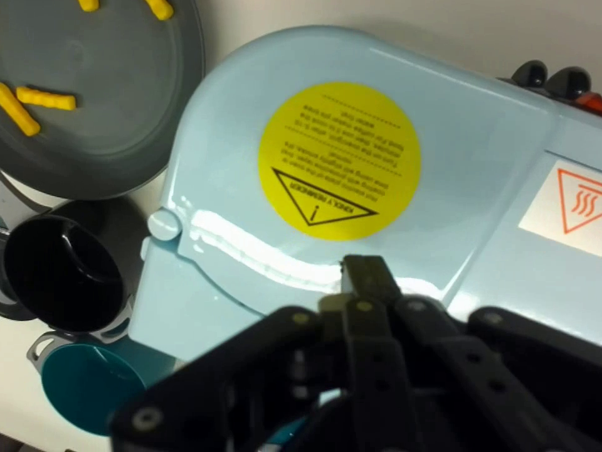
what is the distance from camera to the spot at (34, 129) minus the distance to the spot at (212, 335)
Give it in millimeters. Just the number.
181
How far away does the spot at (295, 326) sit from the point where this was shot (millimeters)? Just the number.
116
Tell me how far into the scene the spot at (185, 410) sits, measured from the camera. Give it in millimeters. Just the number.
87
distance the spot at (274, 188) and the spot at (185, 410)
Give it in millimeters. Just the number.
117
